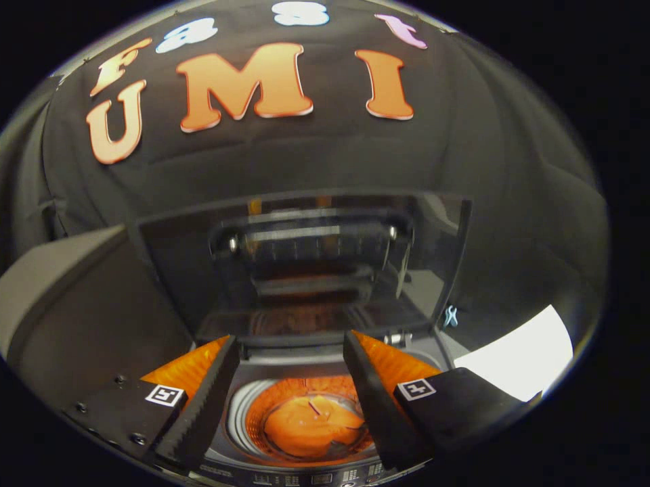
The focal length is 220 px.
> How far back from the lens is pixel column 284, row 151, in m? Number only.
0.543
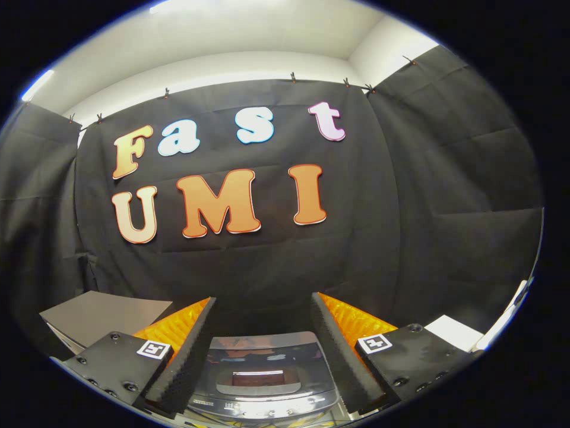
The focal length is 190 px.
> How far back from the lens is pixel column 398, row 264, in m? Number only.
0.998
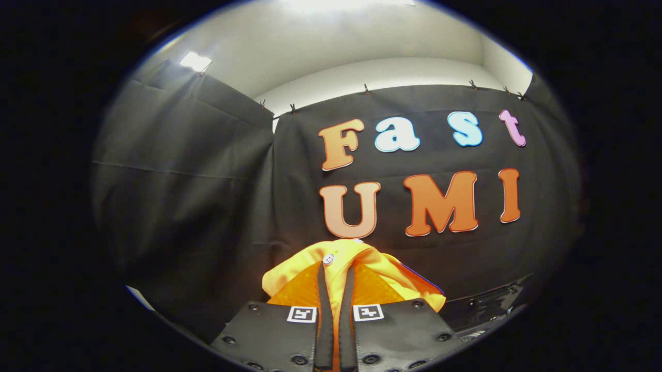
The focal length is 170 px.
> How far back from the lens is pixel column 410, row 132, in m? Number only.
0.823
